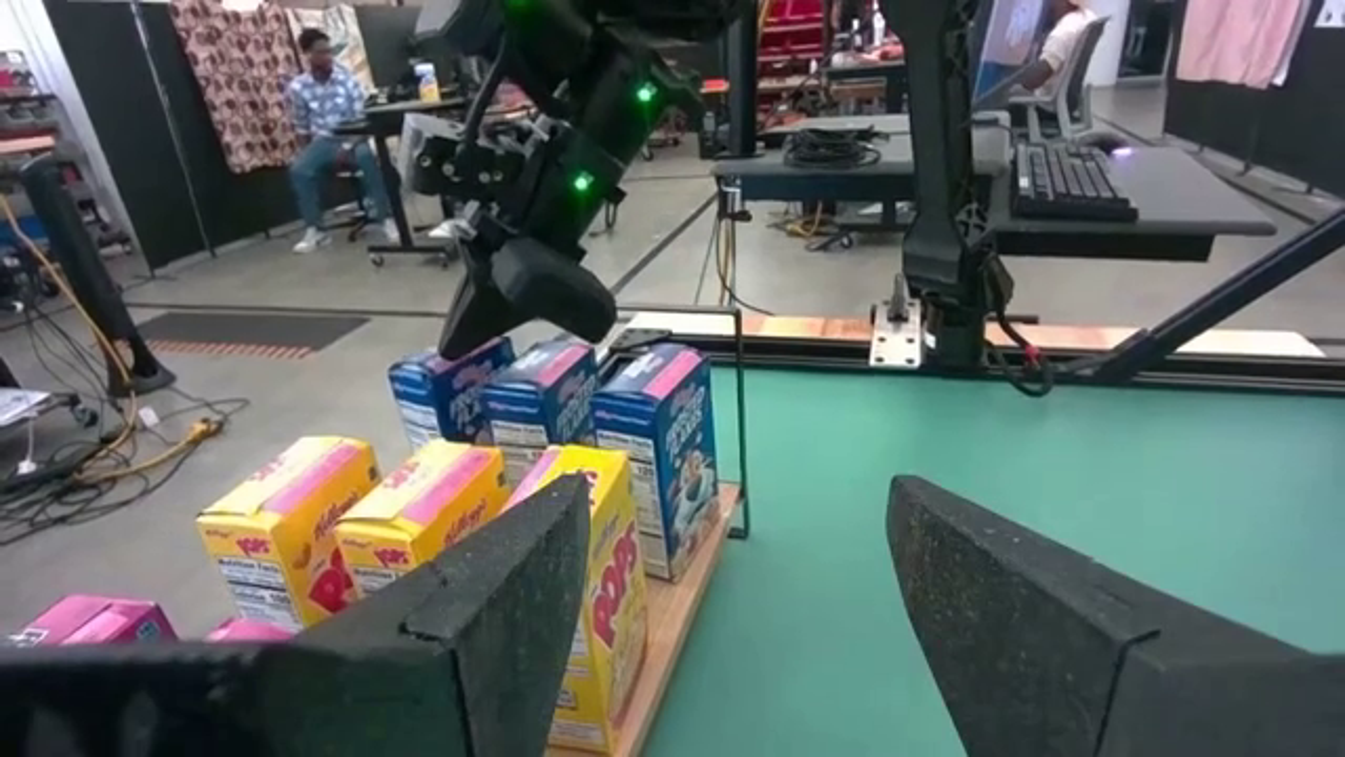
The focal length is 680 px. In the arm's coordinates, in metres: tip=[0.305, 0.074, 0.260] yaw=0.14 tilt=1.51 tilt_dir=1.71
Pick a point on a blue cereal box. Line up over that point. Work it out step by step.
Blue cereal box: pixel (652, 406)
Spot straight below the gripper: below the image
Gap right in the image ≈ -0.031 m
Gap up in the image ≈ 0.231 m
Image right, in the arm's axes = (cos(yaw), sin(yaw)) = (cos(0.14), sin(0.14)) = (0.990, 0.140)
Image up, in the arm's axes = (-sin(yaw), cos(yaw)) = (-0.140, 0.990)
Move = gap right · image right + gap up · image up = -0.031 · (0.990, 0.140) + 0.231 · (-0.140, 0.990) = (-0.063, 0.224) m
New position = tip + move = (0.305, 0.074) + (-0.063, 0.224) = (0.242, 0.298) m
Distance to move = √((-0.063)² + 0.224²) = 0.233 m
Lined up to begin with (within 0.02 m)? 0.233 ≥ 0.02, so no
